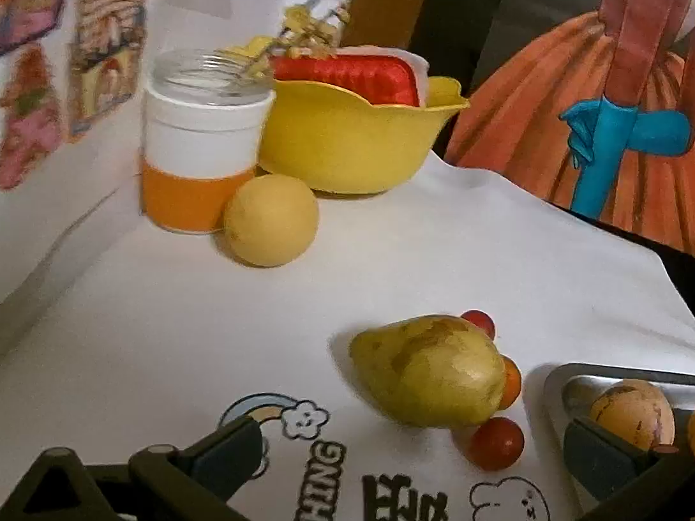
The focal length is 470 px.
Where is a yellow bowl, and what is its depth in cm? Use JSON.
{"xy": [343, 144], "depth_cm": 32.3}
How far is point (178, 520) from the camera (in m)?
0.070
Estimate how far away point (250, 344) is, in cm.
23.1
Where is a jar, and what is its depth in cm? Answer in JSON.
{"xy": [204, 118], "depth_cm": 23.4}
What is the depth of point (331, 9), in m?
0.440
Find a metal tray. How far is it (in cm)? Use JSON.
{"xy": [573, 386], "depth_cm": 26.5}
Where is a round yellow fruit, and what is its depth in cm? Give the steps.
Location: (272, 219)
Edge pixels: (271, 174), (271, 266)
Span in the image = 266 - 174 = 92 px
Actual span ≈ 5.5 cm
Depth = focal length · actual span / span in the image = 470 · 5.5 / 92 = 28.1 cm
